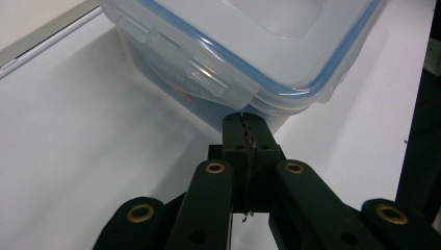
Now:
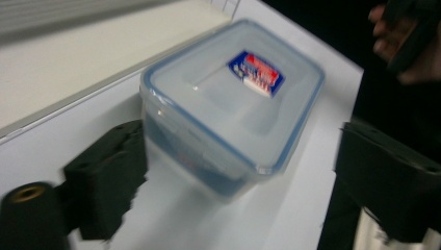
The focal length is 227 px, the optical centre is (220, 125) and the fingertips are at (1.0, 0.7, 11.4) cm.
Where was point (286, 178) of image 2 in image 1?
[343, 105]
